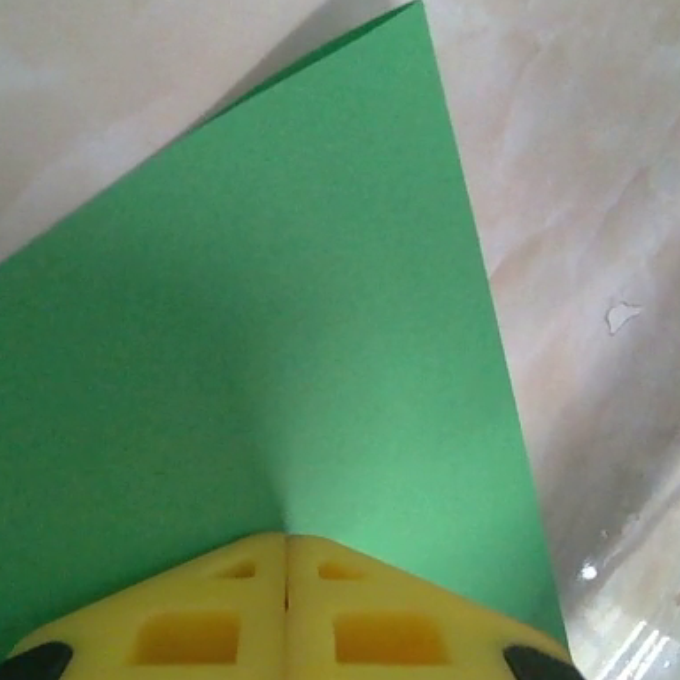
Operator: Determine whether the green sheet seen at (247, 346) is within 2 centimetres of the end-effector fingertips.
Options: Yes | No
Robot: No
